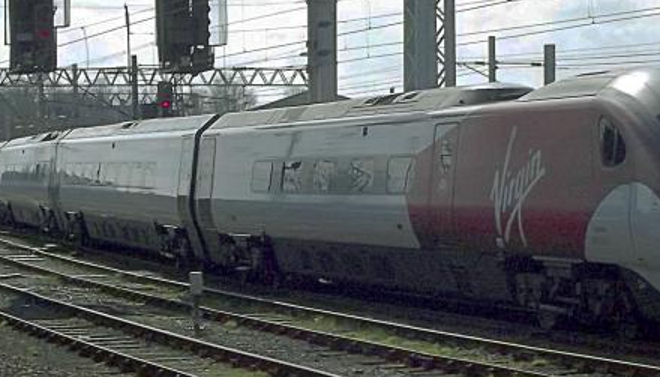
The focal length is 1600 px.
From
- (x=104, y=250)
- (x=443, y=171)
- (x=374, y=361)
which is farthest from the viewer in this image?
(x=104, y=250)

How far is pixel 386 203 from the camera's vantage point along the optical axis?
71.9ft

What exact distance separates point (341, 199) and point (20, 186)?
1002 inches

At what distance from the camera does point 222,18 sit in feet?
143

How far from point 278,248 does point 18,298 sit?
4.31 meters

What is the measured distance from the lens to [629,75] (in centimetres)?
1761

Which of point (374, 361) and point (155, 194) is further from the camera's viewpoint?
point (155, 194)

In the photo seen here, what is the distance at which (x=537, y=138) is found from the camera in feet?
60.3

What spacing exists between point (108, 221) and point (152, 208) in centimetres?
454

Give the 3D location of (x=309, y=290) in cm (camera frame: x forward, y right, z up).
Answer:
(2652, -33, -169)

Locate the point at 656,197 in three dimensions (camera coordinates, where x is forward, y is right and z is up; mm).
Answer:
(16253, 3329, -92)

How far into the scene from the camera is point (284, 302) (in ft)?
79.1

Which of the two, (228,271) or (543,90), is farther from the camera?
(228,271)

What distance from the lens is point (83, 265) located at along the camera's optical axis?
33788 mm

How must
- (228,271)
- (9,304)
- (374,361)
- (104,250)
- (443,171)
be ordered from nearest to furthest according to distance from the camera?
(374,361)
(443,171)
(9,304)
(228,271)
(104,250)

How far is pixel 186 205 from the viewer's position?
98.7 feet

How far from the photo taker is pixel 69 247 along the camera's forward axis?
4160cm

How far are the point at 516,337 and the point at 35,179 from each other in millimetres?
27861

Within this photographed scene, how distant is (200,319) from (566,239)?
18.1ft

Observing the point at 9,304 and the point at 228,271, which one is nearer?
the point at 9,304

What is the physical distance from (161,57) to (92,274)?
4.69 meters

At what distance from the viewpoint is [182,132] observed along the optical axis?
31.1 meters

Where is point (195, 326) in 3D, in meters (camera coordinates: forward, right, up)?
(20.30, -1.70, -1.75)
